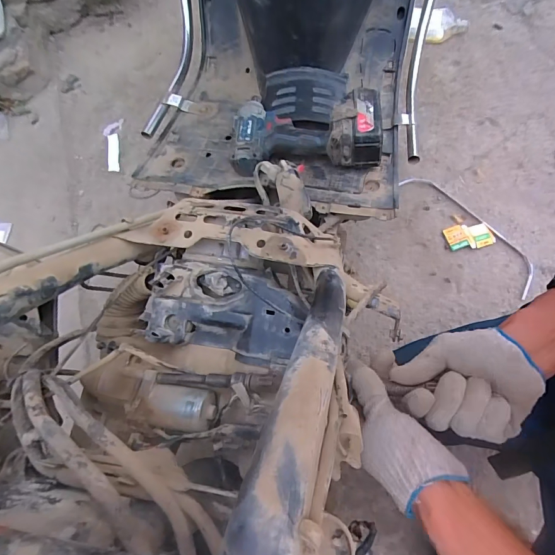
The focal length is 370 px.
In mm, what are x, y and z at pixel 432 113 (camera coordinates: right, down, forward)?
(441, -461, 988)

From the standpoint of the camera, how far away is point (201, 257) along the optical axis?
1.653 feet

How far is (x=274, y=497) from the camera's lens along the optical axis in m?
0.19

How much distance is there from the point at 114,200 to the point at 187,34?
0.48 meters

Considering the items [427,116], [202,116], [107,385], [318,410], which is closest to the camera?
[318,410]

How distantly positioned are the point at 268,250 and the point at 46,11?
3.835 feet

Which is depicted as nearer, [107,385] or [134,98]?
[107,385]

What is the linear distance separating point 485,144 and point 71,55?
121.6 centimetres

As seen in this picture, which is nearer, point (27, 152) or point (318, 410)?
point (318, 410)

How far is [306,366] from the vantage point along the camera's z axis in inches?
10.70

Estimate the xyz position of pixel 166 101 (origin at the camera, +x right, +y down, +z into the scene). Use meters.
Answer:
(-0.197, -0.322, 0.705)

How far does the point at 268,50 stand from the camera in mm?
626

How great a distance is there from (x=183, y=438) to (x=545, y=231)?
90.0 centimetres

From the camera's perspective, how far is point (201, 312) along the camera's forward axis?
0.49 metres

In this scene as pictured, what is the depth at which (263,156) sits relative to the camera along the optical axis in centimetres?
58.3

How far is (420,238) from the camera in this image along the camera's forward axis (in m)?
0.86

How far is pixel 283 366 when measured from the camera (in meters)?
0.45

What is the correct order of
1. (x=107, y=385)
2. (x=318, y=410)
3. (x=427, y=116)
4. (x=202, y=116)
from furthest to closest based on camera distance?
(x=427, y=116) → (x=202, y=116) → (x=107, y=385) → (x=318, y=410)

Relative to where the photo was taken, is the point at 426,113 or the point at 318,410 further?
the point at 426,113

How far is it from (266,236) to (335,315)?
17.2 cm

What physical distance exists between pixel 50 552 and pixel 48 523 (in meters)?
0.09

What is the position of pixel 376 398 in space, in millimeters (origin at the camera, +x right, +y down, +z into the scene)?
(98, 118, 350)

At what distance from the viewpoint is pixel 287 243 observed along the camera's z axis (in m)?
0.47
